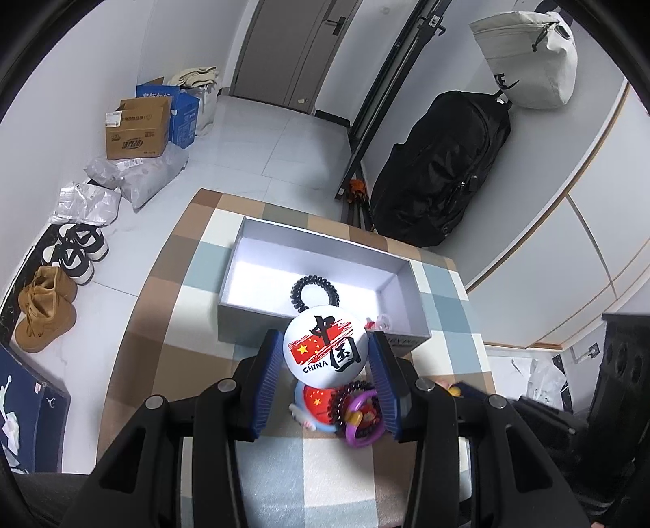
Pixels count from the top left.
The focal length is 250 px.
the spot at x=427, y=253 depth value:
0.40 m
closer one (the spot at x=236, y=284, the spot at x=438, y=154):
The spot at x=236, y=284
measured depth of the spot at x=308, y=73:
1.69 m
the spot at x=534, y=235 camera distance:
0.36 m
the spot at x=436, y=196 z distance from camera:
0.48 m
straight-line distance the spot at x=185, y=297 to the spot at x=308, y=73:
2.36 m
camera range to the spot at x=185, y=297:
0.21 m
